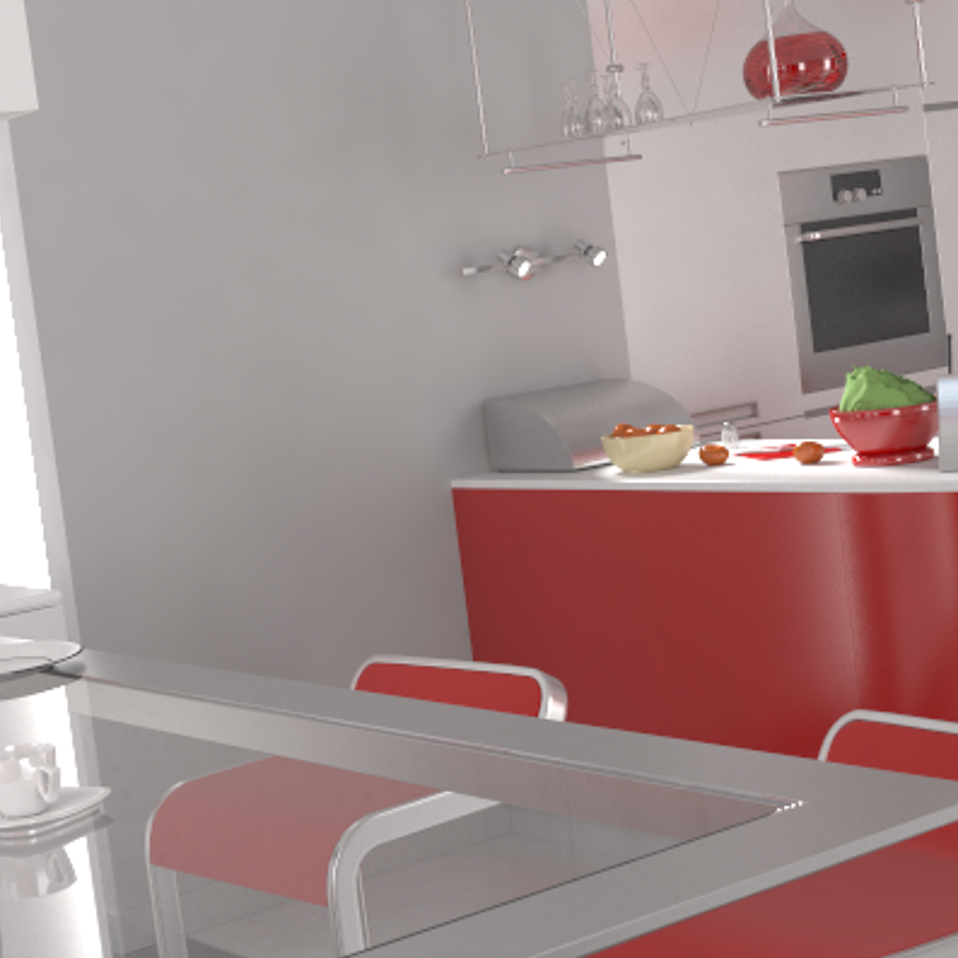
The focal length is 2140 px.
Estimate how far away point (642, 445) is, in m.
4.721
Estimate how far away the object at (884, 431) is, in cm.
431.1
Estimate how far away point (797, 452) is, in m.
4.735
